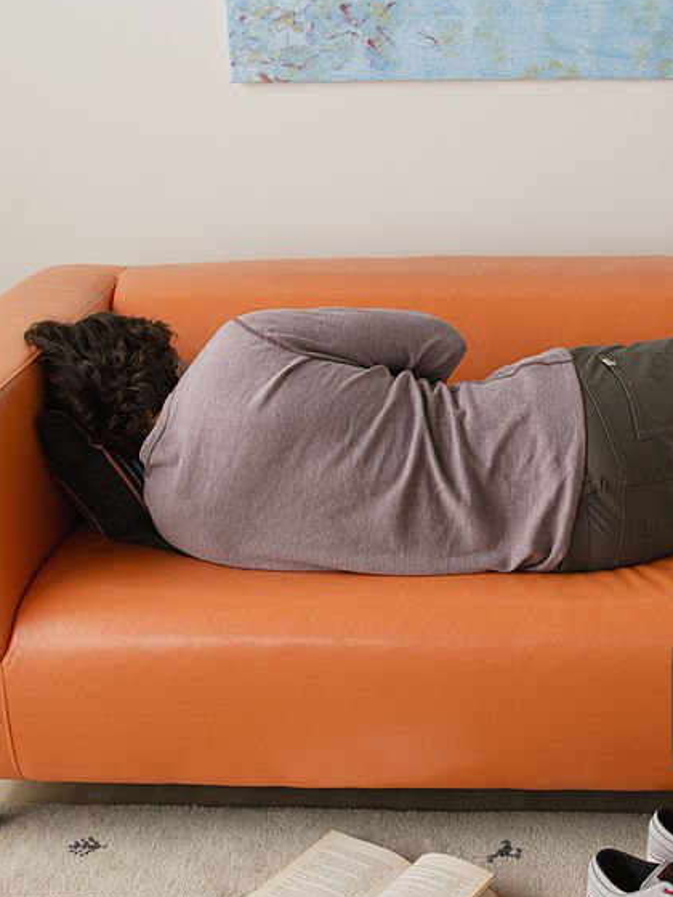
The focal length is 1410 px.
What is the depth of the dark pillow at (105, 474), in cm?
204.1
